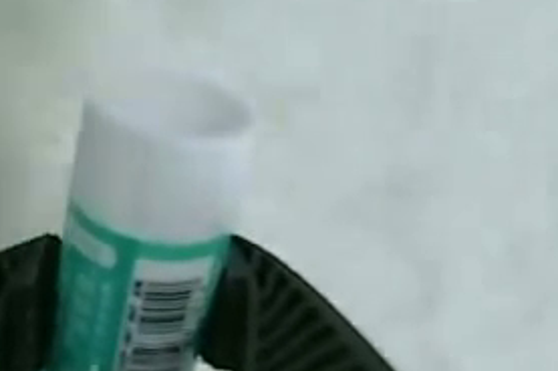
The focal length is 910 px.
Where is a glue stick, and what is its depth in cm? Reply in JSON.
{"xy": [164, 142], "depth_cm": 11.5}
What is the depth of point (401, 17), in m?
0.170
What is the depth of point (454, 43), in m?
0.171
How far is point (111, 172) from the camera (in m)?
0.120
